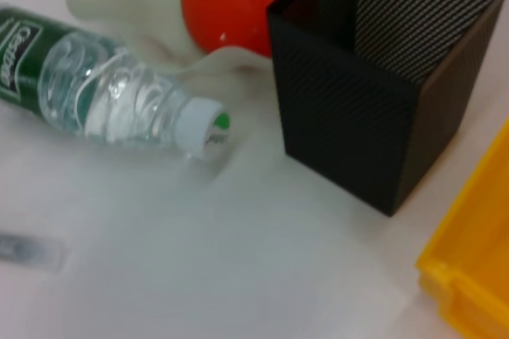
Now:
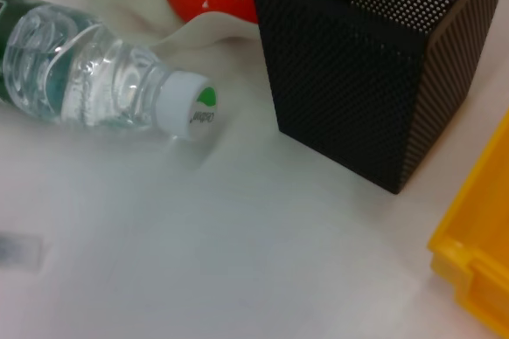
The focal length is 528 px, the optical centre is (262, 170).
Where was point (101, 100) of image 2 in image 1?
[124, 119]
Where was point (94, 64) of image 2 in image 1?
[120, 87]
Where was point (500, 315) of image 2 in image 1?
[477, 330]
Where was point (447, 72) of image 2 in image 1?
[438, 112]
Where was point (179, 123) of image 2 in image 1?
[196, 144]
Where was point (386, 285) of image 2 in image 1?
[378, 299]
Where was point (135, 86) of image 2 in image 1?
[156, 108]
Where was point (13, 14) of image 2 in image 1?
[49, 39]
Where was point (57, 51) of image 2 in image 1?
[88, 74]
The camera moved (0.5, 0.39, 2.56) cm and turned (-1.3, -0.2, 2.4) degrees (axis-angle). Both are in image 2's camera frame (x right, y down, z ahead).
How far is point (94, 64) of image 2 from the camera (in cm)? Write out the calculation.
Same point in image 1: (120, 87)
Lens distortion: small
Without the rotation = (120, 87) rotated by (1.3, 0.2, -2.4) degrees = (118, 81)
Disparity in x = 118 - 94 = 24 px
Pixels from centre = 118 - 262 = -144 px
Depth = (focal length * move right - pixels from centre * move ahead) / disparity = (528 * 0.5 - (-144) * 2.56) / 24 = (264 - (-368.64)) / 24 = 632.64 / 24 = 26.4 cm
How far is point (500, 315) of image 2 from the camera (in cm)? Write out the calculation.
Same point in image 1: (477, 330)
Lens distortion: small
Without the rotation = (477, 330) rotated by (1.3, 0.2, -2.4) degrees = (484, 308)
Disparity in x = 484 - 500 = -16 px
Pixels from centre = 484 - 262 = 222 px
Depth = (focal length * move right - pixels from centre * move ahead) / disparity = (528 * 0.5 - 222 * 2.56) / (-16) = (264 - 568.32) / (-16) = -304.32 / (-16) = 19.0 cm
